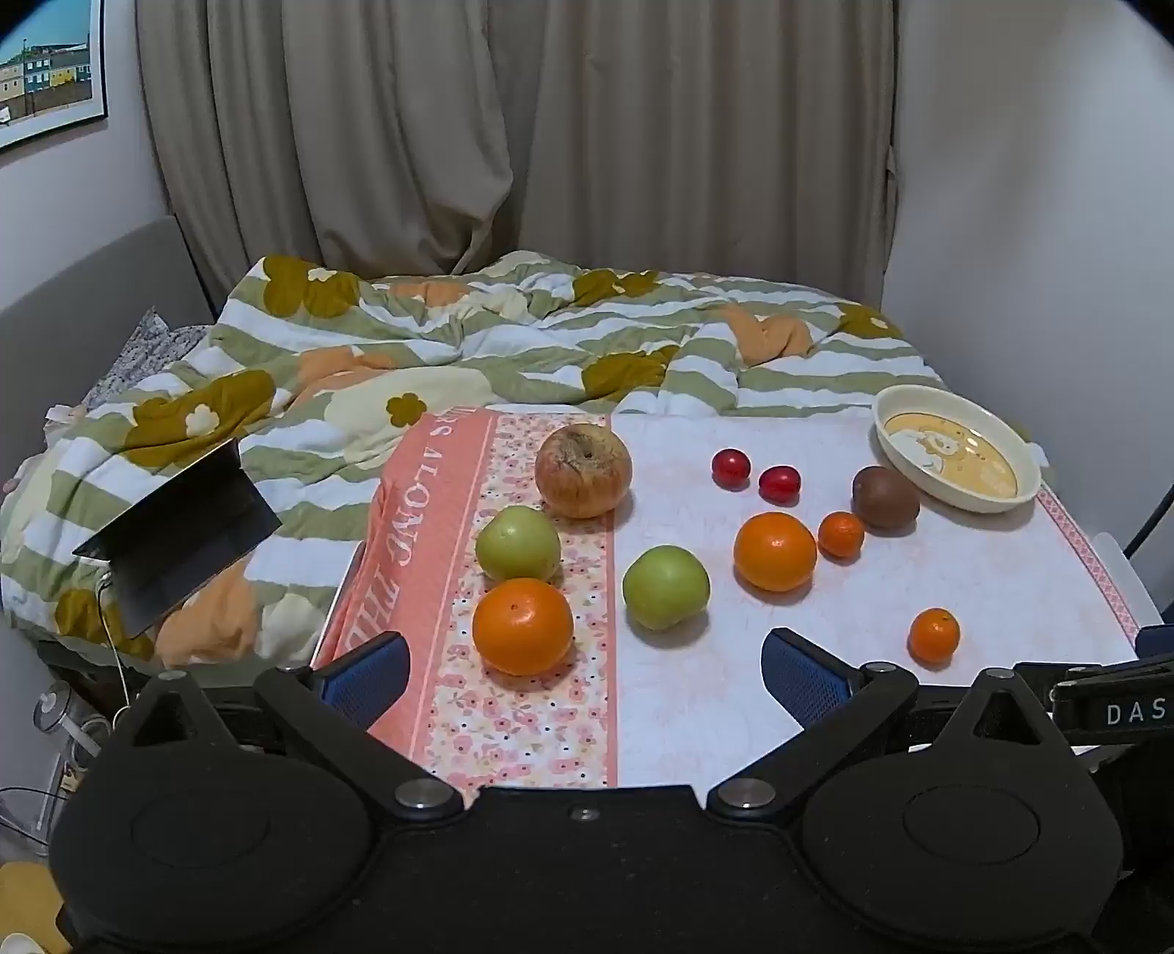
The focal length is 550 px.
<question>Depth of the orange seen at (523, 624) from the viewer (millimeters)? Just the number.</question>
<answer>297</answer>
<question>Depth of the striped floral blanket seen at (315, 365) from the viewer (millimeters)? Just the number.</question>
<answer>925</answer>
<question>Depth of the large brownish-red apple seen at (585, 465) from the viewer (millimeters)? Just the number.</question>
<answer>383</answer>
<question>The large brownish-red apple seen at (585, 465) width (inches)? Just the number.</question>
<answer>2.7</answer>
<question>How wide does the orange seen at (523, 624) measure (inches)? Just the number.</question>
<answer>2.3</answer>
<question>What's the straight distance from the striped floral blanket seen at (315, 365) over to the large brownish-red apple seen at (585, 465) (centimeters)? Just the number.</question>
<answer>78.4</answer>
